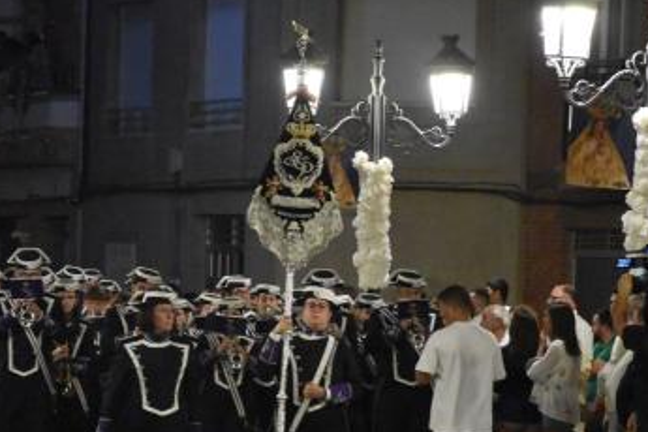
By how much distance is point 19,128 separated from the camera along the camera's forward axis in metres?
42.0

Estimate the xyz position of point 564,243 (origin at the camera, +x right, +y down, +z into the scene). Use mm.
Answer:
(3501, 396, 32581)

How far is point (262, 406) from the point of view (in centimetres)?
1976

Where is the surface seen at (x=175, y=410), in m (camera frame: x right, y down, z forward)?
(-1.02, 1.34, 15.44)

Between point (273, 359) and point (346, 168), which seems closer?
point (273, 359)

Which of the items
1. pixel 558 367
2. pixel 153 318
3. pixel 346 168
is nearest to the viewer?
pixel 153 318

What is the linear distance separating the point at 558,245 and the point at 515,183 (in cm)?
114

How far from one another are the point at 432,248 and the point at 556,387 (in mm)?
14104

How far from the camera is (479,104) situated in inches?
1303

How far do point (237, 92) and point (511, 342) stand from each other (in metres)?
16.5

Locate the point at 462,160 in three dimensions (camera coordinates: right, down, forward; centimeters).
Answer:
(206, -82, 3318)

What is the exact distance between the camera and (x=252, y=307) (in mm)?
20285

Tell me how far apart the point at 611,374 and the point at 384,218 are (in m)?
5.59

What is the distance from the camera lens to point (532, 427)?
1969 cm

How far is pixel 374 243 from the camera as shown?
23.4 meters

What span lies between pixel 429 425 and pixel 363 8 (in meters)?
15.8

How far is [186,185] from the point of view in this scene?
1435 inches

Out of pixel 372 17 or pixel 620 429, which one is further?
pixel 372 17

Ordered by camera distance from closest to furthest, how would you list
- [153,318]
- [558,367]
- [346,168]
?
1. [153,318]
2. [558,367]
3. [346,168]

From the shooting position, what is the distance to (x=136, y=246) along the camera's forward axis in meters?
37.9

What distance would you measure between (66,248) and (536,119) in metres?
11.0

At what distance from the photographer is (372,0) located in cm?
3403

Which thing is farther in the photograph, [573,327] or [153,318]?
[573,327]
